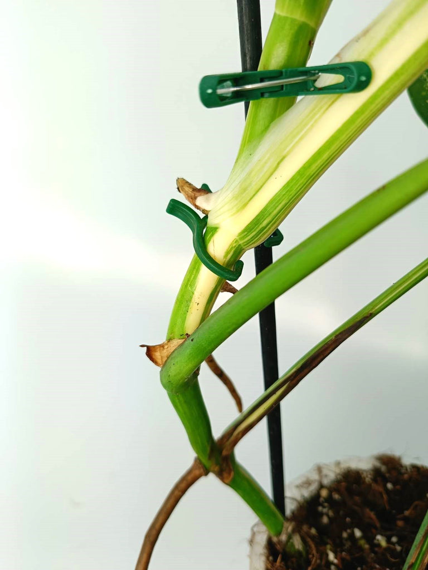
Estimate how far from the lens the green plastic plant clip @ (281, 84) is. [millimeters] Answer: Approximately 221 mm.
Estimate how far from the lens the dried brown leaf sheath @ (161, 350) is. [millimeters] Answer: Approximately 267 mm.
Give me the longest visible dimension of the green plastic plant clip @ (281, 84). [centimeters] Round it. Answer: Approximately 5 cm.
